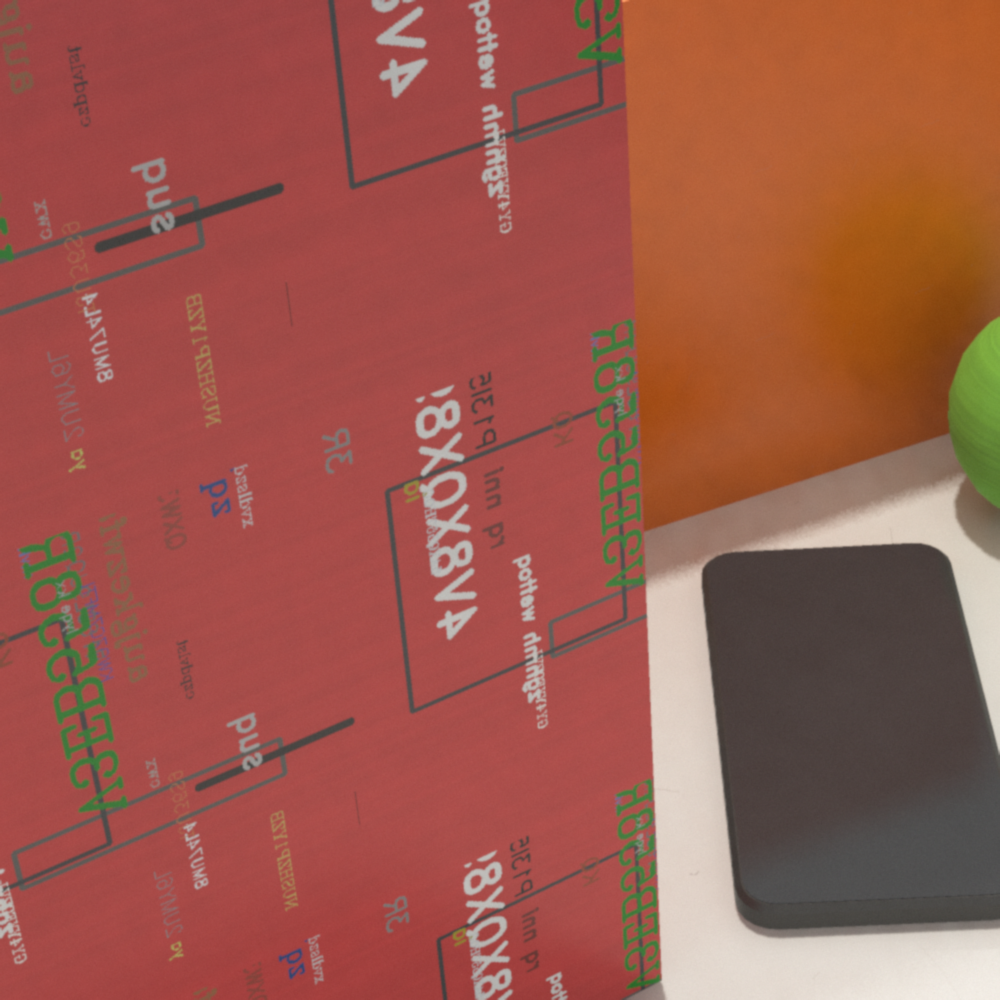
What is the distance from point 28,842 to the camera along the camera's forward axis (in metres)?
0.443

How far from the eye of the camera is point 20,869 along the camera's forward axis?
44.5cm

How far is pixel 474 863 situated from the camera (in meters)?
0.511

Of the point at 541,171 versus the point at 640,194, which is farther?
the point at 640,194

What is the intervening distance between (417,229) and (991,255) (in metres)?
0.338

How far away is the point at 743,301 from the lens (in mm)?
688

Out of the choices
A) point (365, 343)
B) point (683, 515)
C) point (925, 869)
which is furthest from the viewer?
point (683, 515)

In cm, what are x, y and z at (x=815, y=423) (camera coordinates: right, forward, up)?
(9.6, 72.4, 2.3)

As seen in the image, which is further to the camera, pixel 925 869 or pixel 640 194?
pixel 640 194

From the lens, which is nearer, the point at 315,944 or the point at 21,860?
the point at 21,860

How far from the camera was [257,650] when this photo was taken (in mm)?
450

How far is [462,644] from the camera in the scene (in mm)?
478

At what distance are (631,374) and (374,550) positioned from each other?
62mm

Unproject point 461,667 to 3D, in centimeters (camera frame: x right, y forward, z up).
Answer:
(-0.8, 48.1, -3.4)

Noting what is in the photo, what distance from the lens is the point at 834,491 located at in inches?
28.66

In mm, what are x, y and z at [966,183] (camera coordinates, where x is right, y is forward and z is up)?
(137, 701, 93)

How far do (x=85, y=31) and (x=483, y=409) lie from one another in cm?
11.5

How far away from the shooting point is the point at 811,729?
62.5 centimetres

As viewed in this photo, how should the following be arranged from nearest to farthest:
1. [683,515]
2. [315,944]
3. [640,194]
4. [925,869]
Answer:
[315,944] < [925,869] < [640,194] < [683,515]

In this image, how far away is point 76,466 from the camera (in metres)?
0.409

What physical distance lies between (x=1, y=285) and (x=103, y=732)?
9.5cm

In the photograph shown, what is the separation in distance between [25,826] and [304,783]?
59mm
